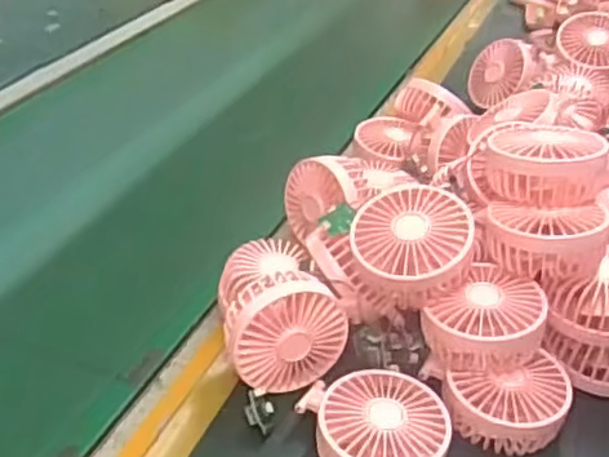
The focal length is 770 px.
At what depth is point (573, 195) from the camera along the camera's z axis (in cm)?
58.5

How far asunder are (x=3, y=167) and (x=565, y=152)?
0.589 m

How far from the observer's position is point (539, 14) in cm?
130.4

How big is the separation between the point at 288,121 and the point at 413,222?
0.458 meters

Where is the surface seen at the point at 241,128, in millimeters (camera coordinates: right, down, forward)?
(-78, -126, 971)

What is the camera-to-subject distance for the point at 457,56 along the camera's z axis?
116.4 centimetres

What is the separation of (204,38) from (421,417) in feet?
2.621

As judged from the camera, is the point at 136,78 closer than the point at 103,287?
No

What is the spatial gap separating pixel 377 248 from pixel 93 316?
27.0 centimetres

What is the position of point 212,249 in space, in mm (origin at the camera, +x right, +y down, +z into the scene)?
(-92, 21, 778)

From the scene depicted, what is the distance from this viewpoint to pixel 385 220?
0.580m

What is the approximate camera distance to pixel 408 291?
0.571 m

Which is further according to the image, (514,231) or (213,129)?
(213,129)

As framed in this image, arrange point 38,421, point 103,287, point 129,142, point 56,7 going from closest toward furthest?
1. point 38,421
2. point 103,287
3. point 129,142
4. point 56,7

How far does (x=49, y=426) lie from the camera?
57.2cm

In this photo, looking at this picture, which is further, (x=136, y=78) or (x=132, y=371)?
(x=136, y=78)

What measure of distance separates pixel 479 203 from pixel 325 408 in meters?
0.230

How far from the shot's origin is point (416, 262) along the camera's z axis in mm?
550

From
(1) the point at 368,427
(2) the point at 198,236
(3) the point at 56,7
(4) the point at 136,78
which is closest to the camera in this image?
(1) the point at 368,427

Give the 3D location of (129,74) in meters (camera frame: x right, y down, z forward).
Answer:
(-0.236, -0.209, 1.046)

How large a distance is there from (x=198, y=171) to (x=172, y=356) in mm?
317

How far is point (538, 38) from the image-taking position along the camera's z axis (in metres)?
1.203

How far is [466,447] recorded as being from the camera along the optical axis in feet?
1.837
